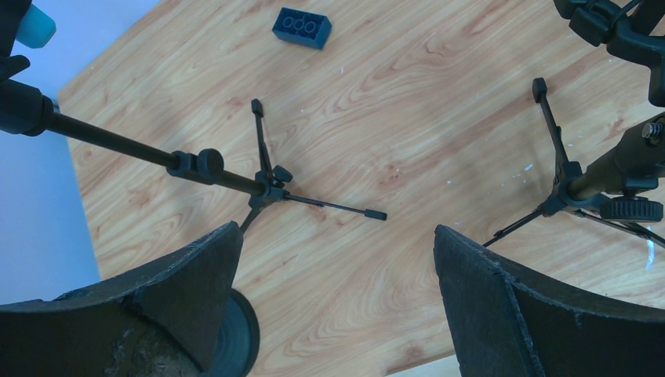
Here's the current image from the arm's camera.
What is the forward (approach-axis) distance from the jaw tips to the stand at column 624, row 173?
Answer:
1.7 centimeters
How far must the arm move sideways so the gripper is aligned with the stand at column 624, row 173?
Answer:
12.5 centimeters right
